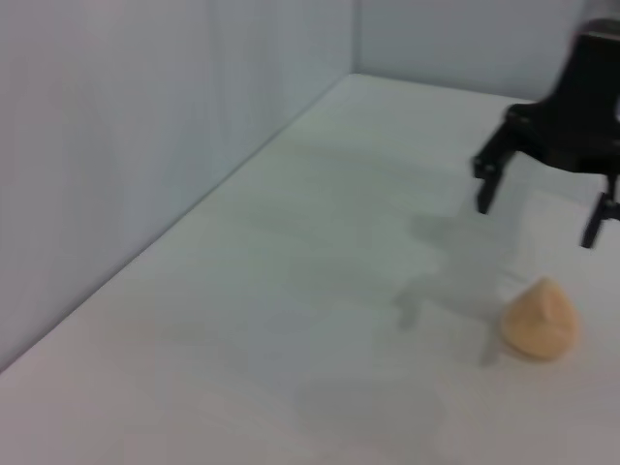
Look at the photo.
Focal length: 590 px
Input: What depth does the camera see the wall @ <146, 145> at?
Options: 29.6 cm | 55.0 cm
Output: 55.0 cm
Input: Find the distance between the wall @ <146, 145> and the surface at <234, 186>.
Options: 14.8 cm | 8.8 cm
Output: 14.8 cm
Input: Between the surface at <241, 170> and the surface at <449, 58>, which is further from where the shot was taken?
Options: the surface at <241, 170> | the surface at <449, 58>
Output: the surface at <449, 58>
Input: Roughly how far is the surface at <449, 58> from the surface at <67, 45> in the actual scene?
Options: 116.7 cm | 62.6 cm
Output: 62.6 cm
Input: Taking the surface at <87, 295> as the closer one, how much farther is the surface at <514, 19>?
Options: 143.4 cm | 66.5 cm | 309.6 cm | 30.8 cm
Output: 30.8 cm
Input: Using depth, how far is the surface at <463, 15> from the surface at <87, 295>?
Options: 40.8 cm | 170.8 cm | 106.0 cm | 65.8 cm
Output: 65.8 cm
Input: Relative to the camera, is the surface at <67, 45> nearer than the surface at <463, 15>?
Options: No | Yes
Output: Yes
